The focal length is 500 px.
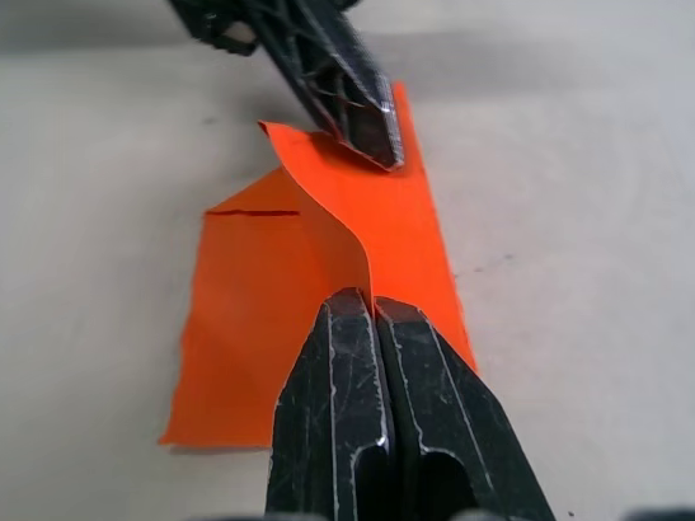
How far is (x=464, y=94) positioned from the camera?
0.20m

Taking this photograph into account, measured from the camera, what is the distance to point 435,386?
0.221 feet

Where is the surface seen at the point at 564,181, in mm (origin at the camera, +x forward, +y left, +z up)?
(170, -74, 27)

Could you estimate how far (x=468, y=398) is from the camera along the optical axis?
0.219 feet

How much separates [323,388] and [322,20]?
4.90 inches

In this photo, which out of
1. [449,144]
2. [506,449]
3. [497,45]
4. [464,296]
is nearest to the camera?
[506,449]

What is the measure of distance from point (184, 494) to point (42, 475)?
0.109 ft

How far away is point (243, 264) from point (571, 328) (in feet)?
0.29

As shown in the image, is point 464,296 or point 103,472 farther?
point 464,296

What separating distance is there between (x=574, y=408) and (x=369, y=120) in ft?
0.33

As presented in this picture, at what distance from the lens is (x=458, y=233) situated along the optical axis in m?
0.15

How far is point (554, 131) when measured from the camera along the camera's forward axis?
188 mm

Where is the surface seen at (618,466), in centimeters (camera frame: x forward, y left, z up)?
(11.2, -6.0, -4.6)

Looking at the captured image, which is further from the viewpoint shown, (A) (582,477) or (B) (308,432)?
(A) (582,477)

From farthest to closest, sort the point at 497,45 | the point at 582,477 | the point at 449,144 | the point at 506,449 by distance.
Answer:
the point at 497,45, the point at 449,144, the point at 582,477, the point at 506,449

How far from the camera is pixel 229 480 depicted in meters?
0.11

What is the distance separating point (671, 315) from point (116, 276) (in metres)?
0.16

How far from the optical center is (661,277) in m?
0.15

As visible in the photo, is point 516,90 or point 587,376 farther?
point 516,90

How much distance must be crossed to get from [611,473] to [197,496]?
0.301 feet

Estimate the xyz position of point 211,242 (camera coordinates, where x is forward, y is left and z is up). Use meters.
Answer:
(0.145, 0.040, 0.005)

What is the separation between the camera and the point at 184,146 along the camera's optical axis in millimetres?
183

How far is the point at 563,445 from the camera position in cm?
11.4
